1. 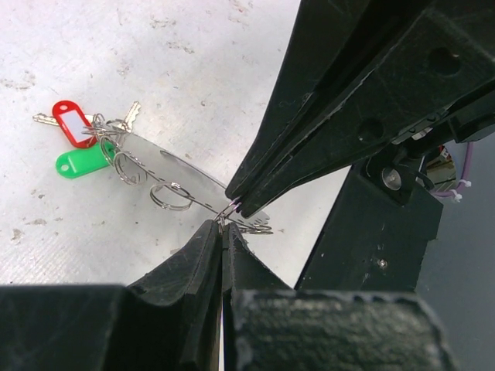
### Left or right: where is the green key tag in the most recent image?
Left.

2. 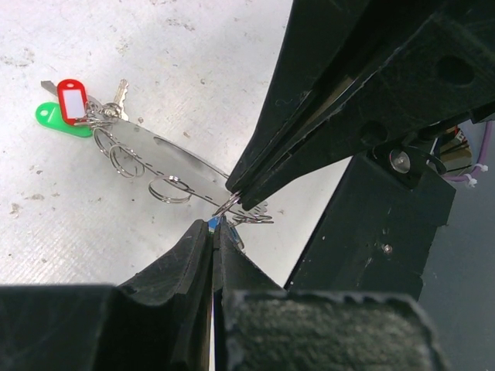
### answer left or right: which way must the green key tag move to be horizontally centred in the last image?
Right.

